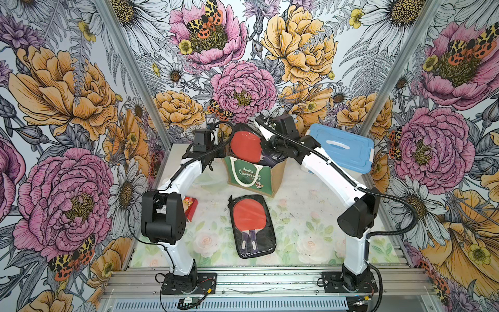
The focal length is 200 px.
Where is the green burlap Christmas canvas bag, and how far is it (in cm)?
(259, 178), 94.0 cm
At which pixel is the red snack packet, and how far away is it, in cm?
(190, 204), 92.8 cm
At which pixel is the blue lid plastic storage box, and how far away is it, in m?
(355, 153), 0.950 m
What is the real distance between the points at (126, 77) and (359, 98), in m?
1.133
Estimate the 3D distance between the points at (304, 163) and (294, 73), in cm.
56.5
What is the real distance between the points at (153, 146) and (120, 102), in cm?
32.2
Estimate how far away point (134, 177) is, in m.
0.927
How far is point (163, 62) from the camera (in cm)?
90.1
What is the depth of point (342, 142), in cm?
99.5
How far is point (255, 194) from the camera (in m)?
1.006
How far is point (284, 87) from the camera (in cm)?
100.6
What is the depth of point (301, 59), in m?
0.900
